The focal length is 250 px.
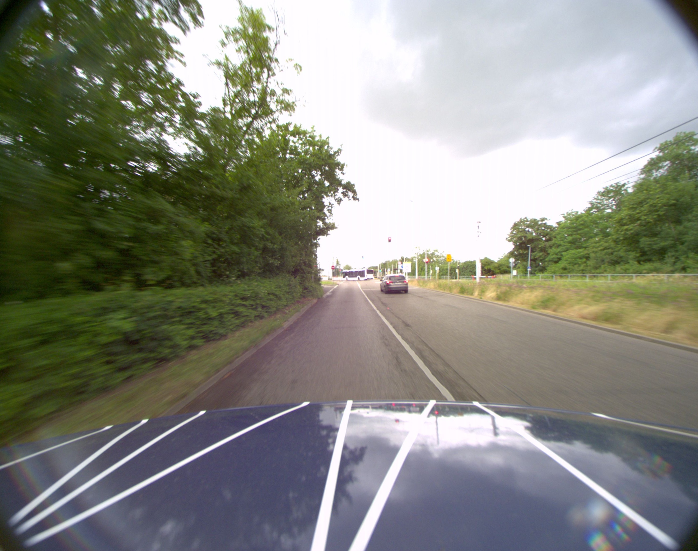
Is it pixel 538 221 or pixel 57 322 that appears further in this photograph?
pixel 538 221

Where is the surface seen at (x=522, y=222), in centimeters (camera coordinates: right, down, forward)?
(2892, -939, 4116)

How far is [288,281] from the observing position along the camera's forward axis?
11.8m

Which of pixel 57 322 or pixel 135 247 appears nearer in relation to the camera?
pixel 57 322

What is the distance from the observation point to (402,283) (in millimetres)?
18018

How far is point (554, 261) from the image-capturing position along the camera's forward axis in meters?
37.2

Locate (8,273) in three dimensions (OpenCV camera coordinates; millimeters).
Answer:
(-3989, -59, 2857)

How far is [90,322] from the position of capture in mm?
2813

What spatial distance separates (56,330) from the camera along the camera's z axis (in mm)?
2576

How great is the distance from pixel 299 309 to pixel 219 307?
19.9 feet

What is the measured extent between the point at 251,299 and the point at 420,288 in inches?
790

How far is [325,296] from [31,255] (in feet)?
53.2

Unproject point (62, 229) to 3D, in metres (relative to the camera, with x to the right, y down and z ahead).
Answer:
(-4.20, -0.72, 3.58)

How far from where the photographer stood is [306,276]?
54.1 ft

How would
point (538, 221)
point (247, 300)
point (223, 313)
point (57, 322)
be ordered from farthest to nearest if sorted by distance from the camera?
point (538, 221) > point (247, 300) > point (223, 313) > point (57, 322)

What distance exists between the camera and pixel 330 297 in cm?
1821

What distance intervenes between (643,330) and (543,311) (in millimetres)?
3158

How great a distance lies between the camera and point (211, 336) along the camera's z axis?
207 inches

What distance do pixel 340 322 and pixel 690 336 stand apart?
8.02 m

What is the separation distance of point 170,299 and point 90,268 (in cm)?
123

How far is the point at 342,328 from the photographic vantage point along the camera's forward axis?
7760 millimetres

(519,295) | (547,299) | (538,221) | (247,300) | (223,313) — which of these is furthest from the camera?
(538,221)
